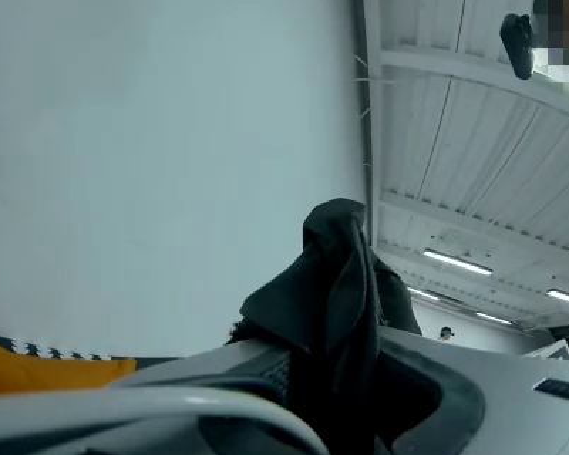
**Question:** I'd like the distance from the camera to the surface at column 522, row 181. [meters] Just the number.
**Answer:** 1.226

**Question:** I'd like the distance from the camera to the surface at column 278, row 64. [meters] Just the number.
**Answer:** 0.752

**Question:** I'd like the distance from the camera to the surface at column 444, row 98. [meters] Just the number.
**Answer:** 1.191

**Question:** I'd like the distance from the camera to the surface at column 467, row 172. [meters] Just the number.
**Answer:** 1.607

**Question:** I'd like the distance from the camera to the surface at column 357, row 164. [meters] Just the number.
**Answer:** 1.973

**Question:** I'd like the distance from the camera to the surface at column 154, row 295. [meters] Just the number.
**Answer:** 0.659

